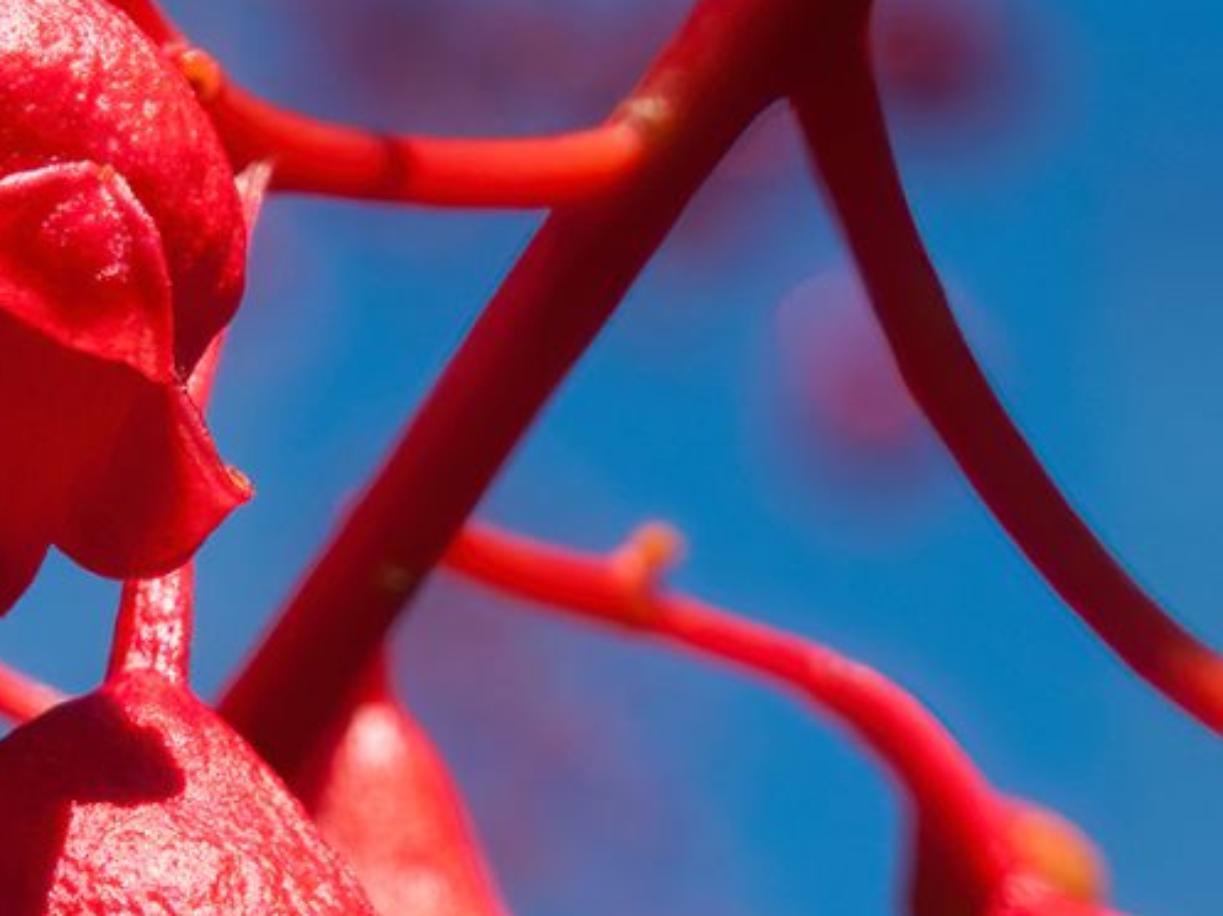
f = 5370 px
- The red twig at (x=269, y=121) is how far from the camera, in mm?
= 127
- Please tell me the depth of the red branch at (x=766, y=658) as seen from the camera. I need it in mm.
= 156
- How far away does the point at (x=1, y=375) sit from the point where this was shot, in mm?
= 124
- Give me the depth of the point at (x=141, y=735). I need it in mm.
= 123
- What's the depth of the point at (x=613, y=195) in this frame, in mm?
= 128
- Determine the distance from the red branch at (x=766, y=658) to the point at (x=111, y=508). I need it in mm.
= 40
